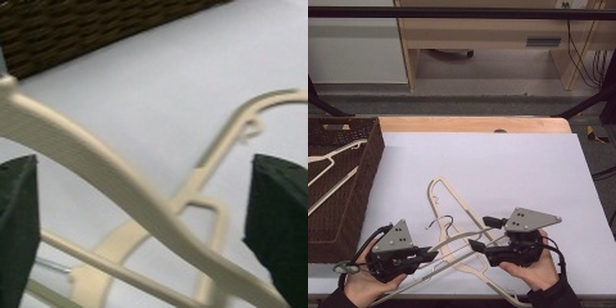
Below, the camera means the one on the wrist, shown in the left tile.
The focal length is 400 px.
1. Judging from the image, how far is pixel <164, 19> from pixel <19, 204> in m? Just the number.
0.382
2. What is the depth value of pixel <132, 86> in m? Just the number.
0.358
3. I'd like the distance from the camera to pixel <164, 19>. Answer in m. Just the number.
0.430
4. Is pixel <96, 121> or is pixel <88, 244> the farther one from the camera?
pixel <96, 121>
